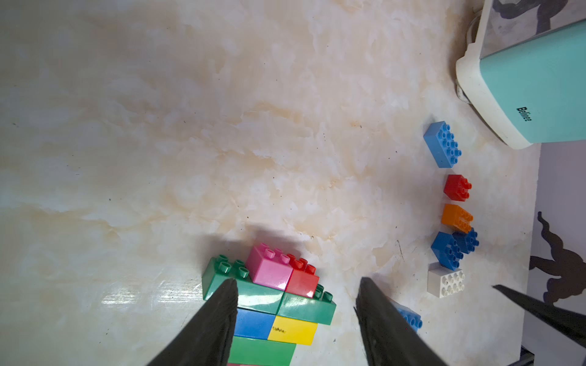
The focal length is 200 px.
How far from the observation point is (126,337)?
6.05 inches

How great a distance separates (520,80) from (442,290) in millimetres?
315

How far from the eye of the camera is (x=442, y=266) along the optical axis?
342mm

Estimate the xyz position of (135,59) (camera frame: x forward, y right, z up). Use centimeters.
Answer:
(15.1, -11.8, 8.1)

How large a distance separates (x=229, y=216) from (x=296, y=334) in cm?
11.6

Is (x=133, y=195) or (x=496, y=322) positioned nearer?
(x=133, y=195)

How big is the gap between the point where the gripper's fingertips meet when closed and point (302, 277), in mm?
97

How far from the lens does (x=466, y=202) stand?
379mm

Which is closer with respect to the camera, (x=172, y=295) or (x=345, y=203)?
(x=172, y=295)

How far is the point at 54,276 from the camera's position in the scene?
13.5 cm

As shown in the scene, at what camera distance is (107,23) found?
0.144 meters

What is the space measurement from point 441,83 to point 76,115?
0.444 m

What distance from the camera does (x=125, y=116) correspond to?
0.492 feet

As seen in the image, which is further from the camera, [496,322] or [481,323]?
[496,322]

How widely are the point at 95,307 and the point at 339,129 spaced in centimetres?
25.7

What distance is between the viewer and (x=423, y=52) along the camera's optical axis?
0.312 metres

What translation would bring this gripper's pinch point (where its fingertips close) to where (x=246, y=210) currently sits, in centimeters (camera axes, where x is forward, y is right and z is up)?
(9.7, -4.5, 2.0)

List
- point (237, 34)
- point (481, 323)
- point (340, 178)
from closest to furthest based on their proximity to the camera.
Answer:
point (237, 34) < point (340, 178) < point (481, 323)

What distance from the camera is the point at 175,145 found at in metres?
0.165

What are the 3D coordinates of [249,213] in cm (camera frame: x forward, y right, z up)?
(19.4, -4.3, -3.4)

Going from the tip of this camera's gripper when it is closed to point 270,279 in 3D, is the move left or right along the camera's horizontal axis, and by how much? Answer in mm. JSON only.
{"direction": "left", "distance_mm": 20}

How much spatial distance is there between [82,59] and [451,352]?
0.600 meters

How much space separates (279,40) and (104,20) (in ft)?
0.441

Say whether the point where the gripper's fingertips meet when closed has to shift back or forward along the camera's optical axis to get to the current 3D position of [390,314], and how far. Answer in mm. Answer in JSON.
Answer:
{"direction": "back", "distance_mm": 24}

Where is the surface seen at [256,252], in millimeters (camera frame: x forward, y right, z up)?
(181, -34, -64)

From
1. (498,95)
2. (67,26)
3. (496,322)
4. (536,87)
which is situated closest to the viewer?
(67,26)

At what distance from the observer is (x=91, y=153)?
0.465ft
